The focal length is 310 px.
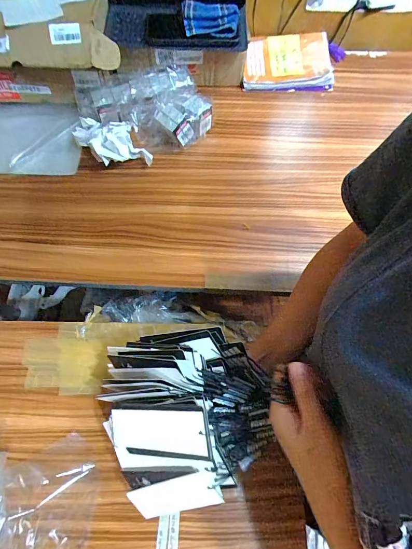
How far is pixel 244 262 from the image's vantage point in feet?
1.771

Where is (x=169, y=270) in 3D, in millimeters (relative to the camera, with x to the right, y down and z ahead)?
(-62, -8, 532)

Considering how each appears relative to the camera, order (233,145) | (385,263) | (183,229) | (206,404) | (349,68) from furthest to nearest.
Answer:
(349,68) > (233,145) > (183,229) > (206,404) > (385,263)

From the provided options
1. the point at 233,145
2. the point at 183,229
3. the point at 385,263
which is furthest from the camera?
the point at 233,145

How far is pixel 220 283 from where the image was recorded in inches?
20.57

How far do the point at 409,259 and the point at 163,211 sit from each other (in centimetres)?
44.6

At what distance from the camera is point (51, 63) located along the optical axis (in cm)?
52.9

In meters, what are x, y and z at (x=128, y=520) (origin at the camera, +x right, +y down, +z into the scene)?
(-0.100, 0.319, 0.400)

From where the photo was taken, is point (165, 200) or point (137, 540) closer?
point (137, 540)

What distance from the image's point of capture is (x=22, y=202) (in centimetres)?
57.6

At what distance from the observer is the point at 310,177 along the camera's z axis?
1.987ft

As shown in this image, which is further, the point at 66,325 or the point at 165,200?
the point at 165,200

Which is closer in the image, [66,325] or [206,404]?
[206,404]

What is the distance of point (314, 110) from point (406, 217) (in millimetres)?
578

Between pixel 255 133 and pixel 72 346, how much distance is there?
0.540 m

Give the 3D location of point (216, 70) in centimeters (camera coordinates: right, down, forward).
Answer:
(2.1, -42.7, 64.6)

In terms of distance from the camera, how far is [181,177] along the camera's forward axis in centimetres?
60.6

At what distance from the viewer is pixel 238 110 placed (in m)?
0.670

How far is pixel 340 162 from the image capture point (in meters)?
0.618

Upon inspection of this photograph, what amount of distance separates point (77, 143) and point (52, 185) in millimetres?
96

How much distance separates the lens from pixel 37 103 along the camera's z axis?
2.123 feet

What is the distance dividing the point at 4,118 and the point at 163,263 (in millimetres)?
451

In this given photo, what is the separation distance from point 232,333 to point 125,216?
0.289 metres
